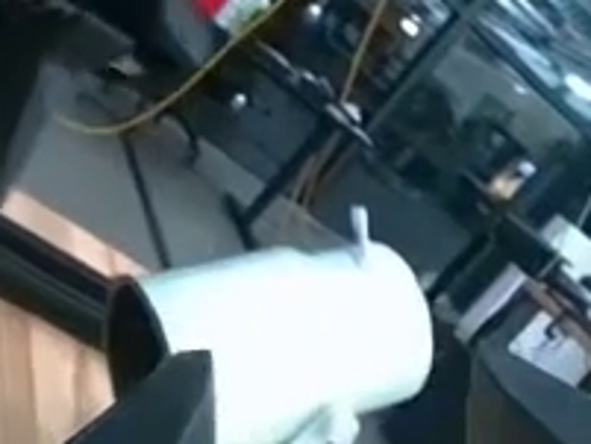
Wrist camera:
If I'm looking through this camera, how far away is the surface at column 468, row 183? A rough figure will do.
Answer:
It's roughly 15 feet from the lens.
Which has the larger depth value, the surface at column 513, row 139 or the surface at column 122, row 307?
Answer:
The surface at column 513, row 139.
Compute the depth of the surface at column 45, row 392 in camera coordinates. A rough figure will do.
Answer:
I'd estimate 2 feet.
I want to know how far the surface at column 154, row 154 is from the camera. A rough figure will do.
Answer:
Roughly 14 feet.
